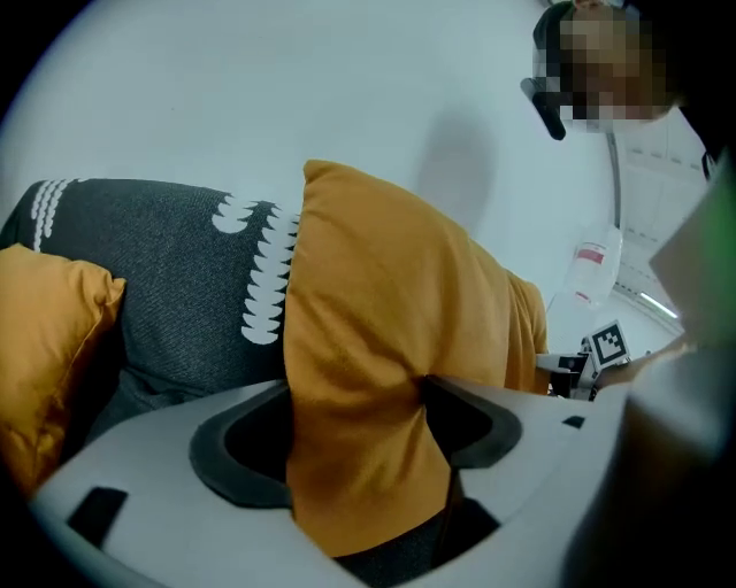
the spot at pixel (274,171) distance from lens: 202 millimeters
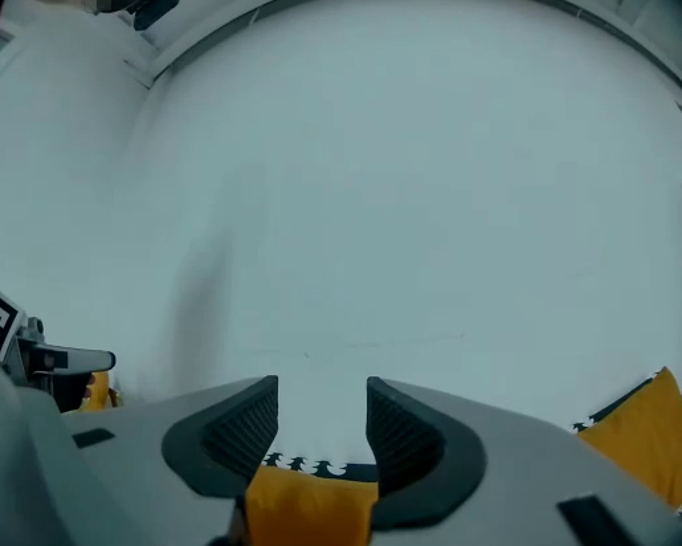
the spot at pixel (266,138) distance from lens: 500 millimeters
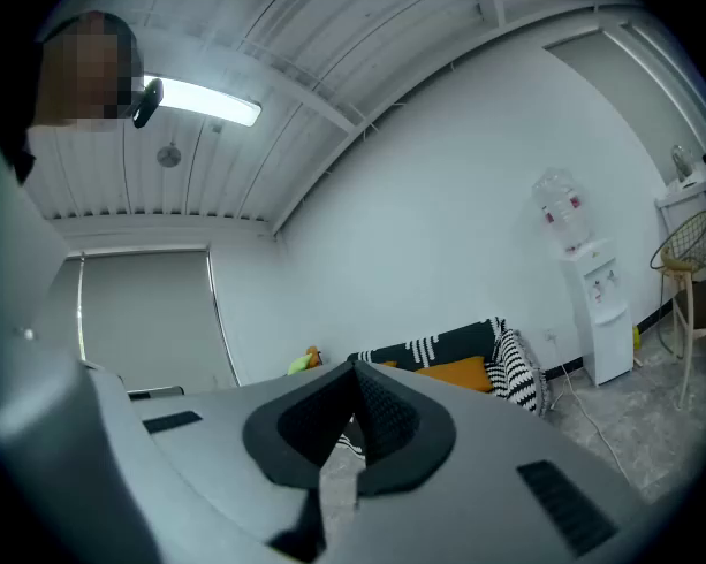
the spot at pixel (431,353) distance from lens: 1250 millimeters
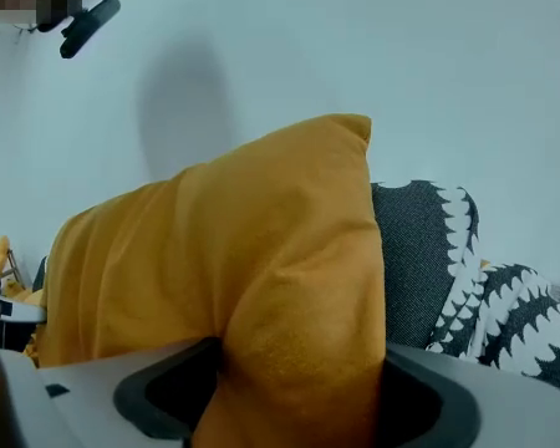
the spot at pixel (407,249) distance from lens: 185 millimeters
